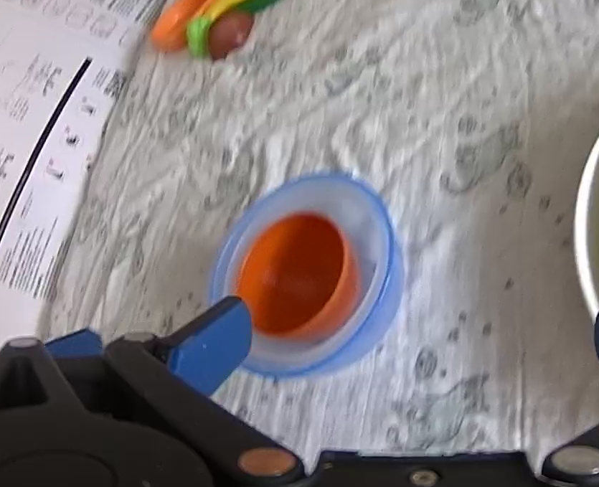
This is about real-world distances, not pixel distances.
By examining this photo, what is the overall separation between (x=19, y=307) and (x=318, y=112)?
0.40 m

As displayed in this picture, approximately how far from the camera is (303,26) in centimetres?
42.8

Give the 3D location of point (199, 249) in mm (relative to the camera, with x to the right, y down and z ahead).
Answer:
(-71, 5, 373)

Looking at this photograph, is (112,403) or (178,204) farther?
(178,204)

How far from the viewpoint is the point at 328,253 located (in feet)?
0.87

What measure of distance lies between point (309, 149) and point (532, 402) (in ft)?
0.71

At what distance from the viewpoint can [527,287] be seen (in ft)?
0.74

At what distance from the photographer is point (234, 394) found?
0.977ft

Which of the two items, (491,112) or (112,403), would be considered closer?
(112,403)

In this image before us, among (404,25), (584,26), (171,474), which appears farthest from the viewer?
(404,25)

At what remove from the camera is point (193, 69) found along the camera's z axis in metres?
0.51

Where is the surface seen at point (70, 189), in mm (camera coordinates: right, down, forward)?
(-272, -54, 585)

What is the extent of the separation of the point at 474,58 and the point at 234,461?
11.93 inches

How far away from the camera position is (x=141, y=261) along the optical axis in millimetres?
412

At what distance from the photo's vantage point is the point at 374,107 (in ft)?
1.09

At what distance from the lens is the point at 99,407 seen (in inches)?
3.51

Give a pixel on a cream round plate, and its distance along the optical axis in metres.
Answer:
(597, 161), 0.208 metres
